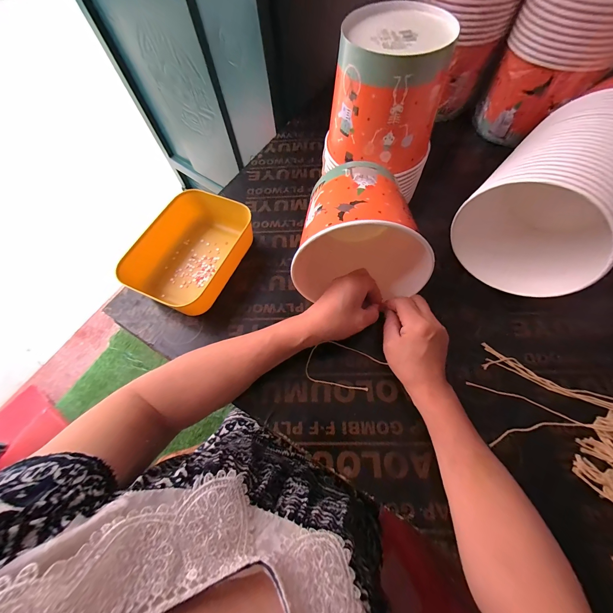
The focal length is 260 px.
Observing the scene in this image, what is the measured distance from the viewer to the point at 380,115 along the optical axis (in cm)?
31.9

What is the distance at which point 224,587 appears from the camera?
17.3 centimetres

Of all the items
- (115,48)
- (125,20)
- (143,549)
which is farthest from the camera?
(115,48)

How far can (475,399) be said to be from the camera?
0.327 m

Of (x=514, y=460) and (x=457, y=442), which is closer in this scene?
(x=457, y=442)

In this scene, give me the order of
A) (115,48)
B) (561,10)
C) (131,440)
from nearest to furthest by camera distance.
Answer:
(131,440)
(561,10)
(115,48)

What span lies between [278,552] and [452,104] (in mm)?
758

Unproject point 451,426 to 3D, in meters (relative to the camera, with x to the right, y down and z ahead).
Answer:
(0.150, 0.124, 0.271)

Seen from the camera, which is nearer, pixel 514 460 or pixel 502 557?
pixel 502 557

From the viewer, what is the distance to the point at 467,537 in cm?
24.6

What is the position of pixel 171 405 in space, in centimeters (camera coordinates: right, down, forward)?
(-15.0, 10.9, 28.9)

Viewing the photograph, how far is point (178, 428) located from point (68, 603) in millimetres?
173

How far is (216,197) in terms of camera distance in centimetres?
44.0

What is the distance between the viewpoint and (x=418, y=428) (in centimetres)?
31.8

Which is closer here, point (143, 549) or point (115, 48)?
point (143, 549)

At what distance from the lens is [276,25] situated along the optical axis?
0.464 m

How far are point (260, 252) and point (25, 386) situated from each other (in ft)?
5.192

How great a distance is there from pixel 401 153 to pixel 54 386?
173.9 centimetres

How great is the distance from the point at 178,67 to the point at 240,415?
908 mm

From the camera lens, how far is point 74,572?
14.4cm

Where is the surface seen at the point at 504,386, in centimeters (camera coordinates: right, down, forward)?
(25.2, 10.2, 33.2)

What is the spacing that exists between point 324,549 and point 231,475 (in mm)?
103

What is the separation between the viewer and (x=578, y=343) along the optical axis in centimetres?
35.4
